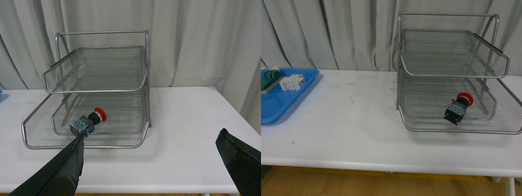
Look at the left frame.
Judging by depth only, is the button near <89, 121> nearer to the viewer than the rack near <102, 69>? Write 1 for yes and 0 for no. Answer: 1
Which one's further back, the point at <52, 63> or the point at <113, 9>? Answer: the point at <52, 63>
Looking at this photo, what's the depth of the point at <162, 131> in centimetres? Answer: about 49.0 cm
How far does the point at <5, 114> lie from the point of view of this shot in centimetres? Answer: about 59.3 cm
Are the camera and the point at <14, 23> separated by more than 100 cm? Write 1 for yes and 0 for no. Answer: 0
